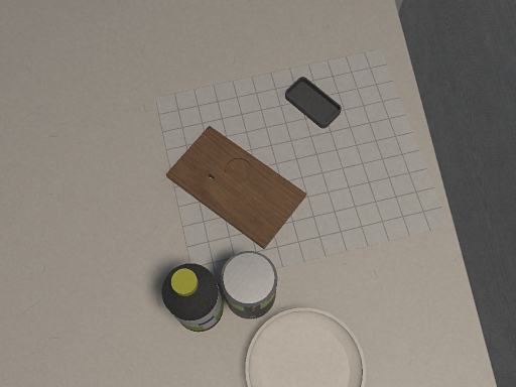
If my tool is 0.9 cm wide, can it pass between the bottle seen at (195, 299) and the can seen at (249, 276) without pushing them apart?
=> No.
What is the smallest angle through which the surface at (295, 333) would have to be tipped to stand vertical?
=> 90 degrees.
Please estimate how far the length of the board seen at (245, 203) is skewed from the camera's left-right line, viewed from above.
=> 38 degrees.
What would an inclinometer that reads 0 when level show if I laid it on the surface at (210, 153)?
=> 0 degrees.
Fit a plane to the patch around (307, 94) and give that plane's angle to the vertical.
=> 89 degrees.
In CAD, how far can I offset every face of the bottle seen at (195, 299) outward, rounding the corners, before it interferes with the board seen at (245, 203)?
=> 9.1 cm.
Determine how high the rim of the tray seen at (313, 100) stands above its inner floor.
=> 1.1 cm.
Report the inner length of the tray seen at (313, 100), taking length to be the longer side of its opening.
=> 8.6 cm.
